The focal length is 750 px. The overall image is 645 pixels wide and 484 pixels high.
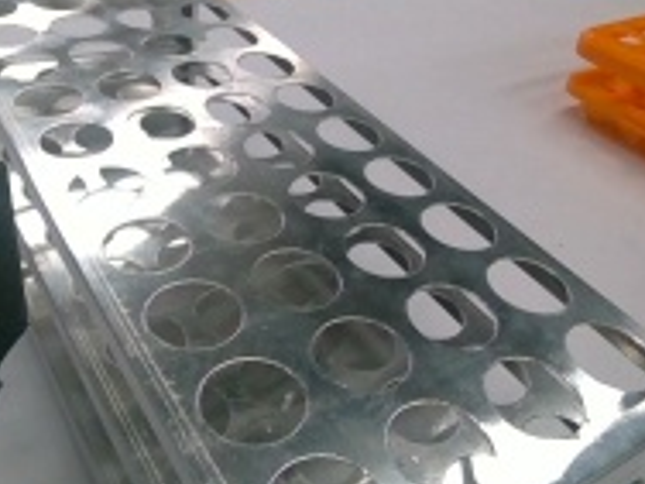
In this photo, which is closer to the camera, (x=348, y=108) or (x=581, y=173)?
(x=348, y=108)

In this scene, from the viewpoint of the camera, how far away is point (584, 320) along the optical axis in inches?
6.45

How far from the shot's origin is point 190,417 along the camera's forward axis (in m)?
0.130

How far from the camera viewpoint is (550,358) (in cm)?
15.3

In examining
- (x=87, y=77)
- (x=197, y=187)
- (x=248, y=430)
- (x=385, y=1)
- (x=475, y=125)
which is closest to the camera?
(x=248, y=430)

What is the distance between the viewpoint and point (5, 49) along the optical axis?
227 mm

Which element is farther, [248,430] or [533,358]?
[533,358]

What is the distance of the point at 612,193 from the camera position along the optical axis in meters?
0.348

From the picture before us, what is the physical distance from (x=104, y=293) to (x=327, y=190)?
6.4 centimetres

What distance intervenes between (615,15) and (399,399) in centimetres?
50.3

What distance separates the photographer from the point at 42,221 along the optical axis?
0.175 m

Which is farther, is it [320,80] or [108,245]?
[320,80]

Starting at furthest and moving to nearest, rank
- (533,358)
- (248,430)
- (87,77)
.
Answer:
(87,77), (533,358), (248,430)

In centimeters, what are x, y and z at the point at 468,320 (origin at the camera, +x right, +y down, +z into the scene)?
(3.0, 1.6, 15.8)

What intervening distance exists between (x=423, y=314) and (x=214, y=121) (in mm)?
87

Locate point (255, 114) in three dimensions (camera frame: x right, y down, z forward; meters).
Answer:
(-0.020, -0.037, 0.214)

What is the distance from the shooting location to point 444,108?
395 mm

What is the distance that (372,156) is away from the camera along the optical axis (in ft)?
0.674

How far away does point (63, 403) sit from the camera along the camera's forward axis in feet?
0.700

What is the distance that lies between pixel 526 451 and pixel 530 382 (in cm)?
1.7

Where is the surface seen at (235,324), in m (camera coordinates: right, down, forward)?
(-0.017, 0.016, 0.148)

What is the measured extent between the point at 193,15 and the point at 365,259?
14.1 centimetres
